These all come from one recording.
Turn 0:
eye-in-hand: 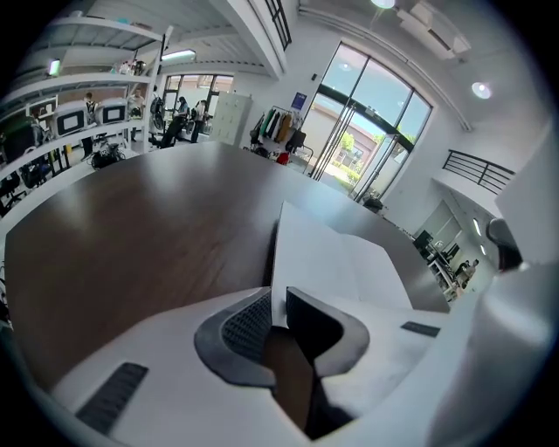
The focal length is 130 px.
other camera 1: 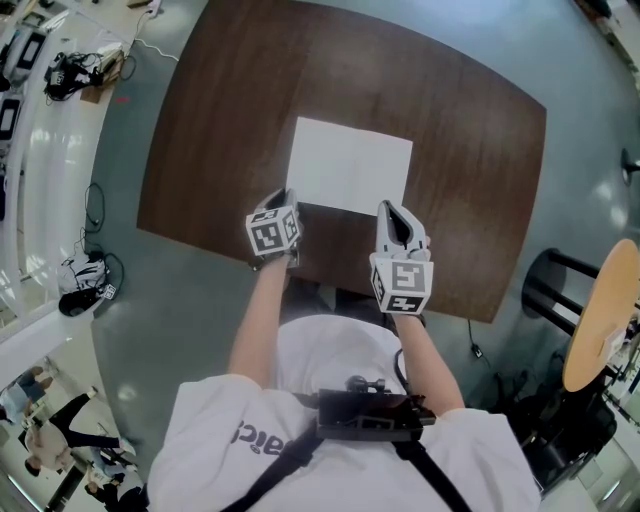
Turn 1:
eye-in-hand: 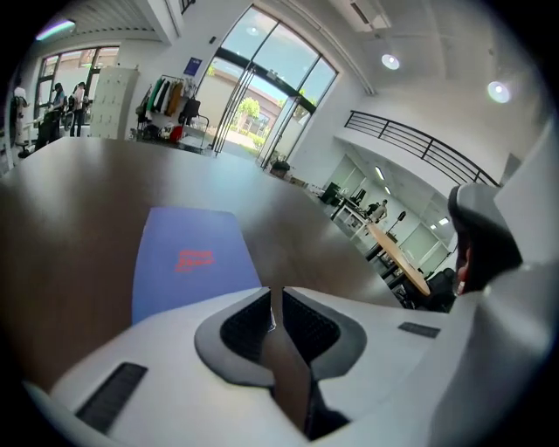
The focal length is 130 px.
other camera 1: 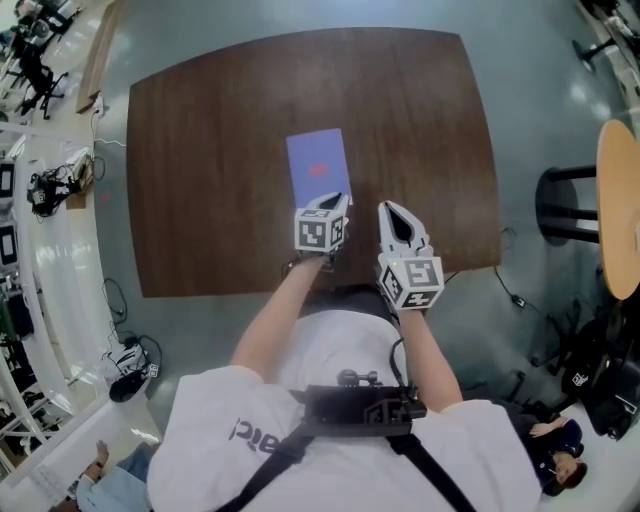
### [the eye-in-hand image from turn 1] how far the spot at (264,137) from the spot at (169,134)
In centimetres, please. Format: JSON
{"result_cm": 277.1}

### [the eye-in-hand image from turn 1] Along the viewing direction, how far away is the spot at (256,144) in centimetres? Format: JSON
{"result_cm": 391.1}

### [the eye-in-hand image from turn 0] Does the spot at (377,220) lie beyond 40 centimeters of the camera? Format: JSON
{"result": true}

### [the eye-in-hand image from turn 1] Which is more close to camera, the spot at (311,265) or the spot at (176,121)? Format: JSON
{"result": "spot at (311,265)"}

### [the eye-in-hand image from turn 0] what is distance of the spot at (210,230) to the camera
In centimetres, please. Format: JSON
{"result_cm": 19.4}

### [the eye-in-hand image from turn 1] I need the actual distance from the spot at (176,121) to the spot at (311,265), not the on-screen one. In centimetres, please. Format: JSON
{"result_cm": 385.0}

